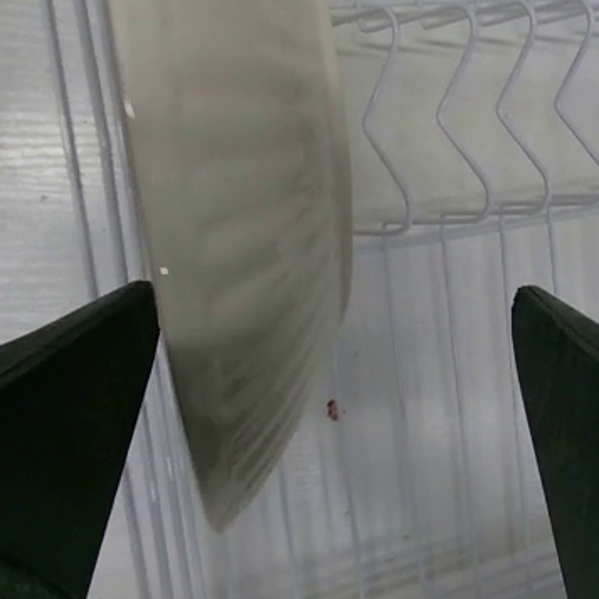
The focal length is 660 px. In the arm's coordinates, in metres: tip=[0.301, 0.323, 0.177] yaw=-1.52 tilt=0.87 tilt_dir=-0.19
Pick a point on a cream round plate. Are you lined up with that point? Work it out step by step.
Cream round plate: at (236, 127)
Going straight down, the gripper lands at: (252, 244)
Offset right in the image ≈ -0.024 m
Offset up in the image ≈ 0.035 m
Image right, in the arm's axes = (cos(yaw), sin(yaw)) = (cos(-1.52), sin(-1.52)) = (0.051, -0.999)
Image up, in the arm's axes = (-sin(yaw), cos(yaw)) = (0.999, 0.051)
Move = offset right * image right + offset up * image up = -0.024 * (0.051, -0.999) + 0.035 * (0.999, 0.051) = (0.034, 0.026) m
Goal = tip + move = (0.301, 0.323) + (0.034, 0.026) = (0.335, 0.349) m
Length of the move = sqrt(0.034^2 + 0.026^2) = 0.043 m
Lined up (within 0.02 m)? 0.043 >= 0.02, so no
